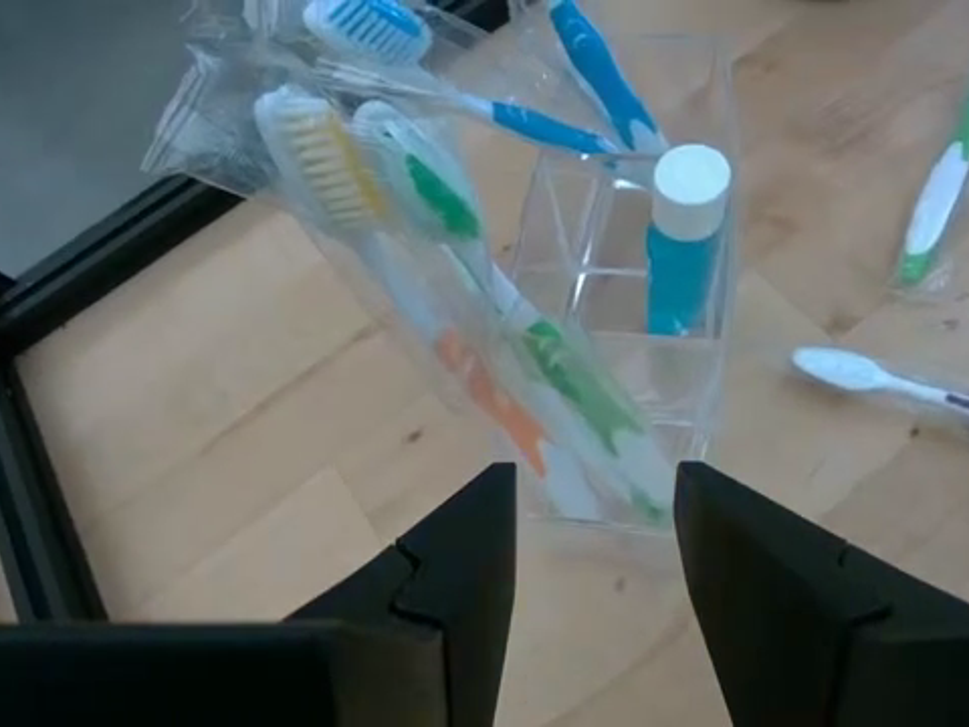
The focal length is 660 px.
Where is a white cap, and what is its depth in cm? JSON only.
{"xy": [691, 174], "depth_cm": 19.5}
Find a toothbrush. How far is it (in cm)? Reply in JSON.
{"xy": [941, 192], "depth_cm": 26.9}
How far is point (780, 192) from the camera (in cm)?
29.5
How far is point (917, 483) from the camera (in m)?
0.24
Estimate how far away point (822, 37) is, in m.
0.33
